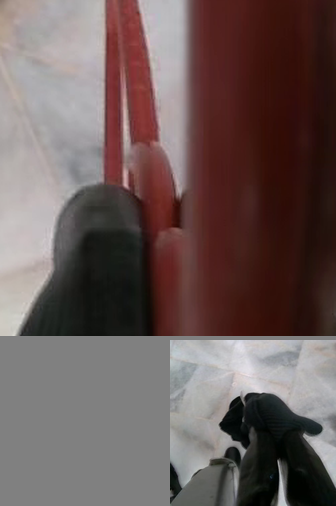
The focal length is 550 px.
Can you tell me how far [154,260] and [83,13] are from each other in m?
0.593

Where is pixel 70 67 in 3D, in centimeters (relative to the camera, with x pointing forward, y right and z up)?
(63.8, -11.7, 12.0)

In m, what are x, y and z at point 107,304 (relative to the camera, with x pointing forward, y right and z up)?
(0.065, -0.007, -0.016)

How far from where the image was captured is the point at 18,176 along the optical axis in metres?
0.650

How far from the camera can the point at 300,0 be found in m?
0.085

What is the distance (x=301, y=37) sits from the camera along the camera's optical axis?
0.083 metres

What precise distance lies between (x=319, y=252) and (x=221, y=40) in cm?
3.5

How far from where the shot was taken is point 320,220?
0.085m

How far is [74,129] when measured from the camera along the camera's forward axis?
2.112ft

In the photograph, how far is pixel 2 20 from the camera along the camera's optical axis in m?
0.633

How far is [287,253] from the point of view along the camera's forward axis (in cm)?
7.9

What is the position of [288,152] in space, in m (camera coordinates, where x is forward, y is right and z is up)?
(0.080, 0.017, 0.002)

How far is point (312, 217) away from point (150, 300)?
0.028 metres

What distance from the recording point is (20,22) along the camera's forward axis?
2.077 ft

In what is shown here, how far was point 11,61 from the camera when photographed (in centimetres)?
63.8
